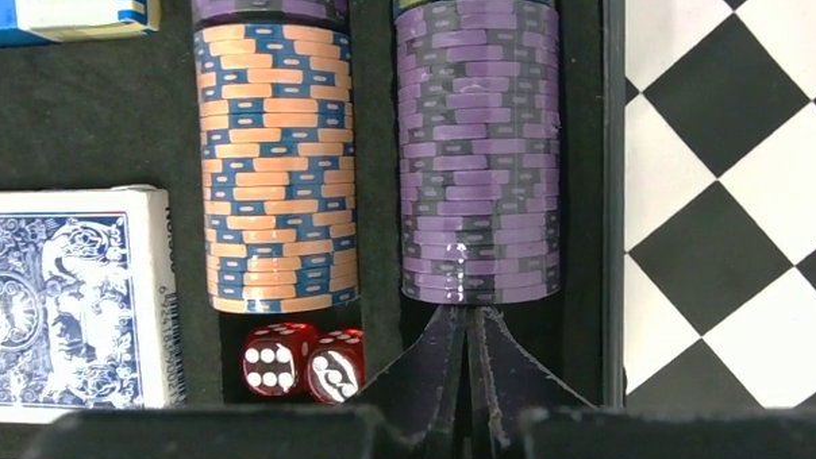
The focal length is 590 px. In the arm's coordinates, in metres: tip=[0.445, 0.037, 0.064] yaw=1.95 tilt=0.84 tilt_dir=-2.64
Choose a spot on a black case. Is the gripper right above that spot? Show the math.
Black case: pixel (64, 115)
Going straight down, the gripper lands at: (487, 279)
Error right in the image: about -0.111 m
Error up in the image: about 0.049 m
Image right, in the arm's axes = (cos(yaw), sin(yaw)) = (cos(1.95), sin(1.95)) = (-0.370, 0.929)
Image up, in the arm's axes = (-sin(yaw), cos(yaw)) = (-0.929, -0.370)
Move = error right * image right + error up * image up = -0.111 * (-0.370, 0.929) + 0.049 * (-0.929, -0.370) = (-0.004, -0.121) m
New position = tip + move = (0.445, 0.037) + (-0.004, -0.121) = (0.441, -0.084) m
Distance to move = sqrt((-0.004)^2 + (-0.121)^2) = 0.121 m
Lined up (within 0.02 m)? 0.121 >= 0.02, so no
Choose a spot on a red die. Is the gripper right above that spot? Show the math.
Red die: pixel (283, 343)
Going straight down, the gripper lands at: (487, 279)
Error right in the image: about -0.051 m
Error up in the image: about -0.013 m
Image right, in the arm's axes = (cos(yaw), sin(yaw)) = (cos(1.95), sin(1.95)) = (-0.370, 0.929)
Image up, in the arm's axes = (-sin(yaw), cos(yaw)) = (-0.929, -0.370)
Move = error right * image right + error up * image up = -0.051 * (-0.370, 0.929) + (-0.013) * (-0.929, -0.370) = (0.031, -0.043) m
New position = tip + move = (0.445, 0.037) + (0.031, -0.043) = (0.476, -0.006) m
Distance to move = sqrt(0.031^2 + (-0.043)^2) = 0.053 m
Lined up (within 0.02 m)? 0.053 >= 0.02, so no
